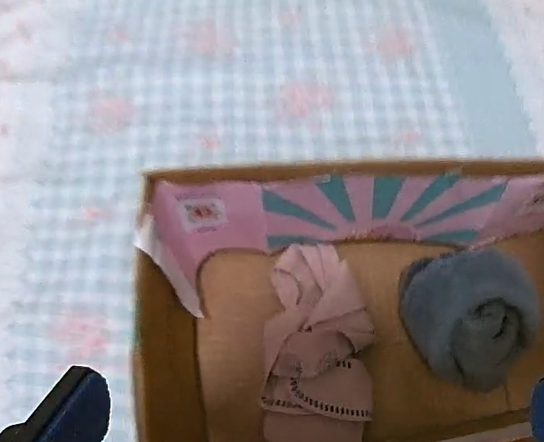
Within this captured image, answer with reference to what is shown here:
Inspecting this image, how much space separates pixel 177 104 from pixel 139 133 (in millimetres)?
31

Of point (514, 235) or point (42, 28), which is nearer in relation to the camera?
point (514, 235)

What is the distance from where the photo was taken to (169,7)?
35.5cm

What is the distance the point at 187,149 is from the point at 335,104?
0.314ft

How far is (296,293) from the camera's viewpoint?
247 mm

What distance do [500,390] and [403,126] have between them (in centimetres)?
16.7

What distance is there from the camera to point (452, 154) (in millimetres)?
291

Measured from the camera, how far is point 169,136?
0.300m

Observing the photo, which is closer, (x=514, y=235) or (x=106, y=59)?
(x=514, y=235)

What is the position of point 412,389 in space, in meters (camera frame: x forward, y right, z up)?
(0.230, 0.068, -0.083)

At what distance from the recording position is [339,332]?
9.42 inches

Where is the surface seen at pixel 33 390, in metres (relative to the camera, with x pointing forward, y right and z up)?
(0.232, -0.127, -0.086)

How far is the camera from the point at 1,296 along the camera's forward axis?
25.6 cm

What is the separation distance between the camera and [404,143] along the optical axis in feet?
0.966

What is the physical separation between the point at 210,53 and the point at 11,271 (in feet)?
0.627

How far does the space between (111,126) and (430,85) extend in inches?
8.26

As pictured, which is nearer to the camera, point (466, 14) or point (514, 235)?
point (514, 235)

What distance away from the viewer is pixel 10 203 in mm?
282

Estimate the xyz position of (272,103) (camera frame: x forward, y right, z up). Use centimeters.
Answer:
(31.0, 0.0, 7.4)

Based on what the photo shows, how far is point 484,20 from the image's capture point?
34.9 cm

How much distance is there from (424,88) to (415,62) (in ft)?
0.081
